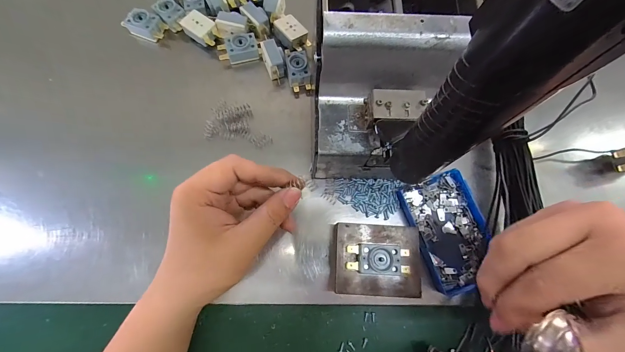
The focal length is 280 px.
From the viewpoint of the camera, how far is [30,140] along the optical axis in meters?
0.842

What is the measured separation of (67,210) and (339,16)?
3.865ft

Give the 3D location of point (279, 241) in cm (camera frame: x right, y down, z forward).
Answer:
(-3.4, 6.7, 28.3)

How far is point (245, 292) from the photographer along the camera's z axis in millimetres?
270

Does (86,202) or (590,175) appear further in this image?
(86,202)

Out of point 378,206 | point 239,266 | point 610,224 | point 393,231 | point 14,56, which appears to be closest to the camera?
point 610,224

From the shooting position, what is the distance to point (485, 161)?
32.2 centimetres

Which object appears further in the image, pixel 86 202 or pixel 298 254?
pixel 86 202

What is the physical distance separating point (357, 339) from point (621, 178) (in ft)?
1.169

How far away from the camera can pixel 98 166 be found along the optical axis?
109.1 cm

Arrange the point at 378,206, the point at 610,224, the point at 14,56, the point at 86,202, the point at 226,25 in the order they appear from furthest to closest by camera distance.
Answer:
the point at 86,202 → the point at 14,56 → the point at 226,25 → the point at 378,206 → the point at 610,224

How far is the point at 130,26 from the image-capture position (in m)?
0.343

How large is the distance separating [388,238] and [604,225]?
148 millimetres

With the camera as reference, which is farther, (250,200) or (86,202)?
(86,202)

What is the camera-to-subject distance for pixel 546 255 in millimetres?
151

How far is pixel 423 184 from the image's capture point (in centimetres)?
29.9

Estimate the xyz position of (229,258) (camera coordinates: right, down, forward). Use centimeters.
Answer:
(-5.9, 5.9, 19.6)

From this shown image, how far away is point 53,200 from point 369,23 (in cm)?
122.0

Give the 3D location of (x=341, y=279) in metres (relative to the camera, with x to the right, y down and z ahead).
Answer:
(0.027, 0.096, 0.253)

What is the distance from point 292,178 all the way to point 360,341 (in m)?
0.191

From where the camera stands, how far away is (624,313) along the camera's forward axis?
142 mm

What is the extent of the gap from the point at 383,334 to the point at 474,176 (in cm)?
20.8

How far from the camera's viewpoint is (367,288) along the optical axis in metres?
0.252
